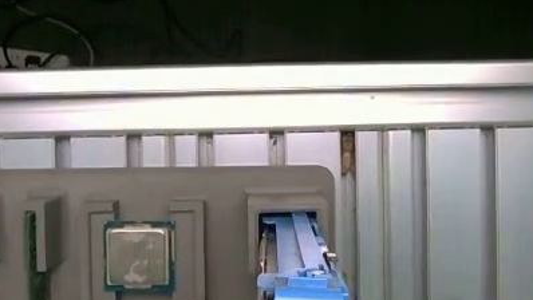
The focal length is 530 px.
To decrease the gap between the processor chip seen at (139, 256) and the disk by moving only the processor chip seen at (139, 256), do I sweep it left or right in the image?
right
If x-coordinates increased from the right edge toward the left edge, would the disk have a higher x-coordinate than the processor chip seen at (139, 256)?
no
